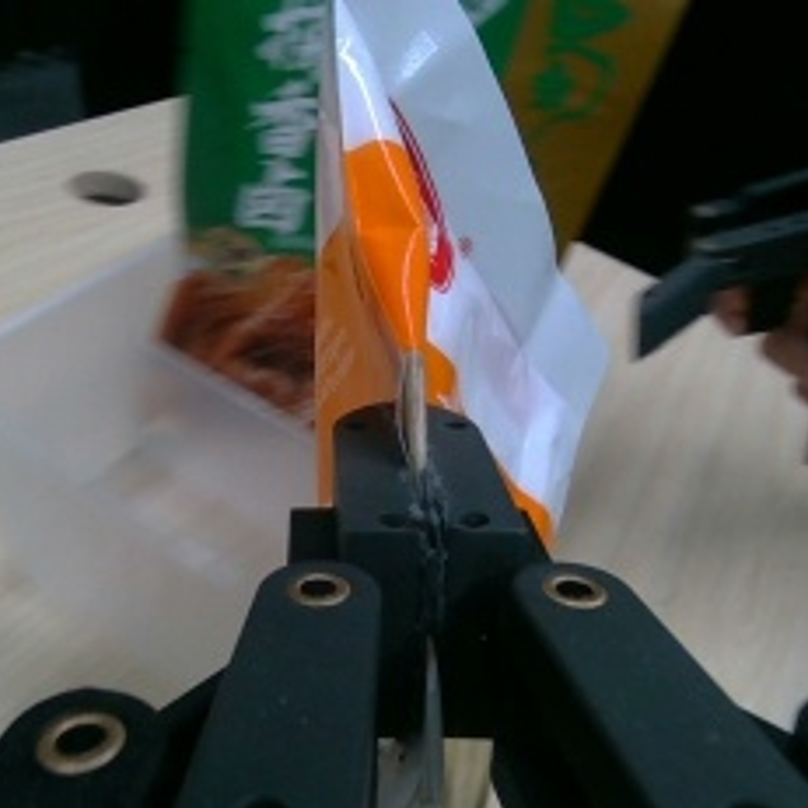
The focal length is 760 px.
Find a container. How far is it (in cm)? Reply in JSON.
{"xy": [148, 470], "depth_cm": 32.8}
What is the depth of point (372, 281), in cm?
10.3
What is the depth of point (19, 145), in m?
0.518
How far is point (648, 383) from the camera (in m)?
0.483
